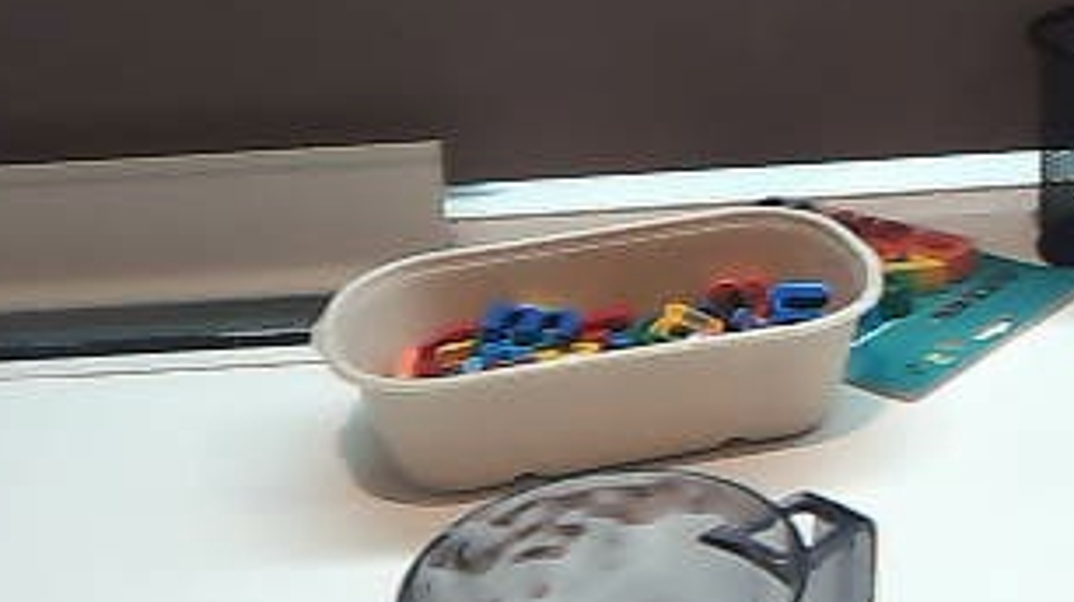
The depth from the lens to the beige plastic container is 500 mm.
